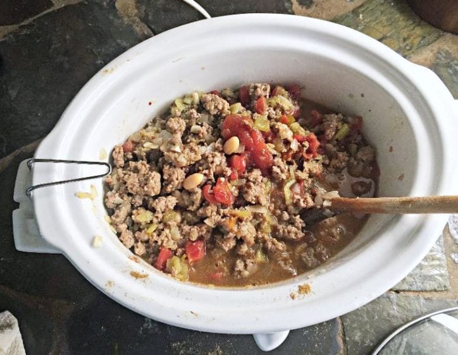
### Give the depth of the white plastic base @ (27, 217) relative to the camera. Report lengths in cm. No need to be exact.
around 56 cm

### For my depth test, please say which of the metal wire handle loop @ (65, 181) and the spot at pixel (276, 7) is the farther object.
the spot at pixel (276, 7)

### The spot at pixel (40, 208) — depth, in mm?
around 534 mm

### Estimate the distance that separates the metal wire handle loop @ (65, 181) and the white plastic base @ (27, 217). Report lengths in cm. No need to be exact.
around 5 cm

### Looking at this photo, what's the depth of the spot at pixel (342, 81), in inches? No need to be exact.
around 25 in

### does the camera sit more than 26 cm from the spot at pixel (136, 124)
yes

